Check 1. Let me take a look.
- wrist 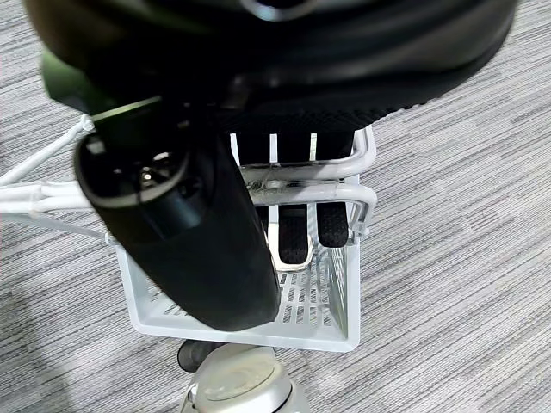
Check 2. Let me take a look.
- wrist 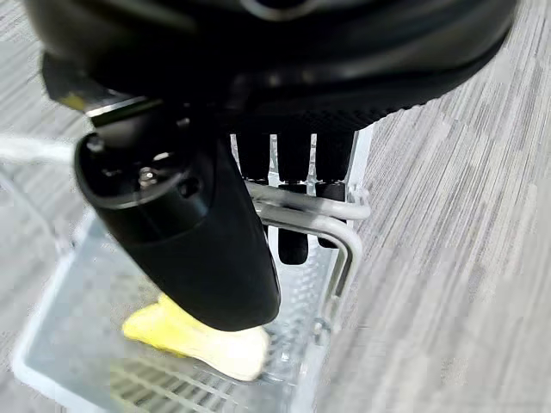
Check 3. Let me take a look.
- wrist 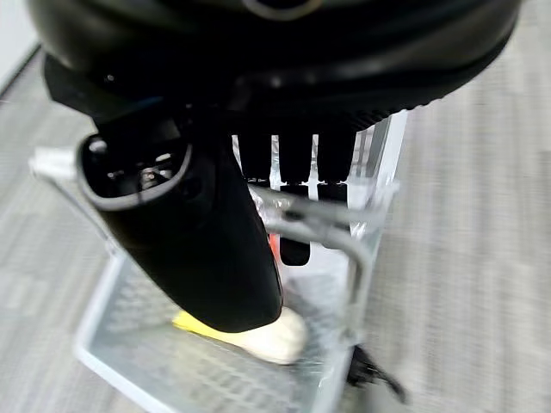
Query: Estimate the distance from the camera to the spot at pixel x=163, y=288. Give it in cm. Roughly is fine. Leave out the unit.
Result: 7
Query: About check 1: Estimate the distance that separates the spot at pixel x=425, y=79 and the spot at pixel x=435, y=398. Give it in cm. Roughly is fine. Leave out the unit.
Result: 70
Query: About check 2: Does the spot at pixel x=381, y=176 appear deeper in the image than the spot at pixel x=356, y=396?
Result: Yes
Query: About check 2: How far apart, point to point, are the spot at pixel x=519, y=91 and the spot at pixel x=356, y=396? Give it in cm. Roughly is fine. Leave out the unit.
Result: 124
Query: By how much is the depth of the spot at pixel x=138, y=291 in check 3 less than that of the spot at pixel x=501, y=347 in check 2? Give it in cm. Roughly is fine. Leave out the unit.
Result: 30
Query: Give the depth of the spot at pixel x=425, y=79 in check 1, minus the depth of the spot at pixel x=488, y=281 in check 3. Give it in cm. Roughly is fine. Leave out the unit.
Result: -48
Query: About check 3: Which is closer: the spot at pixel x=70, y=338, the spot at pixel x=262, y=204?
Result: spot at pixel x=262, y=204
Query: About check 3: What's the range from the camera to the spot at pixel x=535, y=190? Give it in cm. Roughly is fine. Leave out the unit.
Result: 57
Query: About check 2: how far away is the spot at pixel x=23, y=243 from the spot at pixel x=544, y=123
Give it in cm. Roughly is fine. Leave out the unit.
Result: 167
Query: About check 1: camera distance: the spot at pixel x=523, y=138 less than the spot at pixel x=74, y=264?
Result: No
